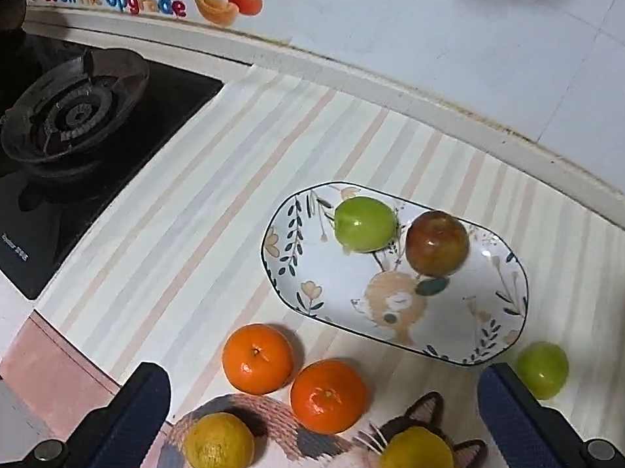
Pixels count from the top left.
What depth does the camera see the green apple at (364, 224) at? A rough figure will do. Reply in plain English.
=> That's 375 mm.
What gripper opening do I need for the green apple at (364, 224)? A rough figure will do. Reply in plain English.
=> 61 mm
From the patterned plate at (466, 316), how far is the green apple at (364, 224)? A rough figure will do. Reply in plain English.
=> Close to 140 mm.
